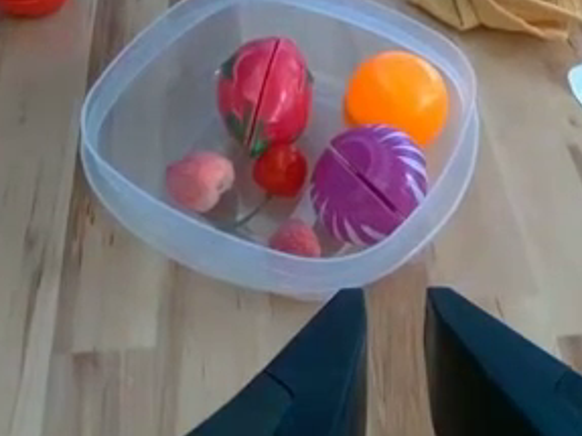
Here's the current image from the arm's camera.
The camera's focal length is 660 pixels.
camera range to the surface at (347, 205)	29.3cm
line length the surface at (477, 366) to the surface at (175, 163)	26.4cm
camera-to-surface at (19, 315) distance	30.0cm
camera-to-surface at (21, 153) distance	35.4cm
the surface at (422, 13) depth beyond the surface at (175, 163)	10.6cm
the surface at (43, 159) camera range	35.2cm
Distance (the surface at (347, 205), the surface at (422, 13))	20.0cm
